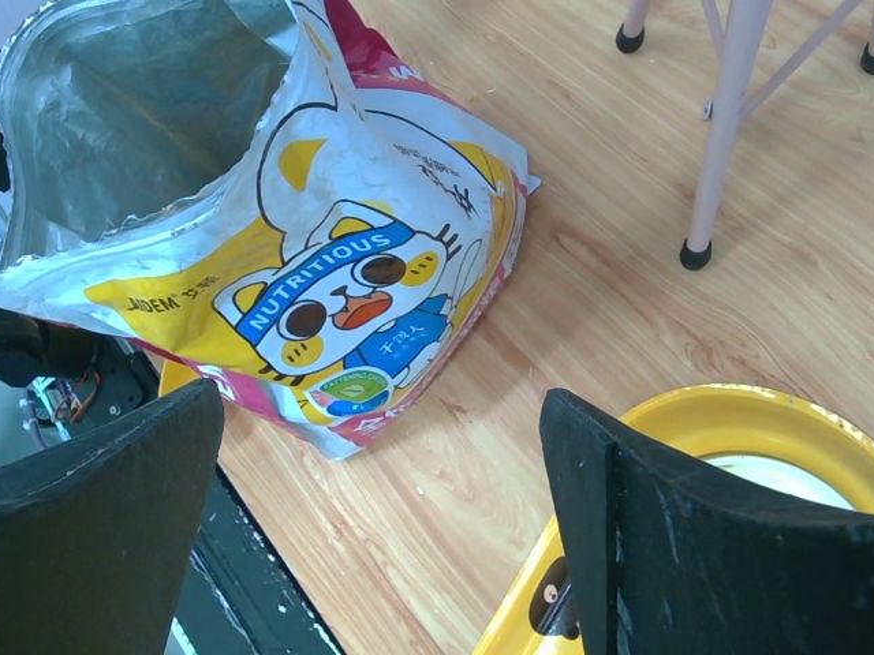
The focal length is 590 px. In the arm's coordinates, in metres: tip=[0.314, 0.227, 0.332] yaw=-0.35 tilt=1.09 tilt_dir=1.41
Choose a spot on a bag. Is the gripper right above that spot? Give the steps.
Bag: at (269, 208)
Going straight down, the gripper lands at: (543, 417)
Error right in the image ≈ -0.061 m
Error up in the image ≈ 0.073 m
Image right, in the arm's axes = (cos(yaw), sin(yaw)) = (cos(-0.35), sin(-0.35)) = (0.939, -0.343)
Image up, in the arm's axes = (-sin(yaw), cos(yaw)) = (0.343, 0.939)
Move = error right × image right + error up × image up = -0.061 × (0.939, -0.343) + 0.073 × (0.343, 0.939) = (-0.032, 0.089) m
New position = tip + move = (0.314, 0.227) + (-0.032, 0.089) = (0.282, 0.316) m
Distance to move = √((-0.032)² + 0.089²) = 0.095 m
Lined up (within 0.02 m)? 0.095 ≥ 0.02, so no
